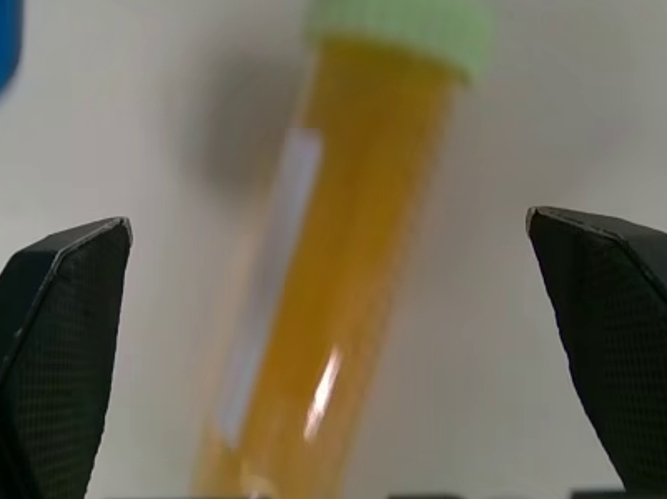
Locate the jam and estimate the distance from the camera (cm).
I can't see the jam here.
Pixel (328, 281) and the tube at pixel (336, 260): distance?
0.4 centimetres
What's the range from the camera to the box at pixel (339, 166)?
I can't spot any box.
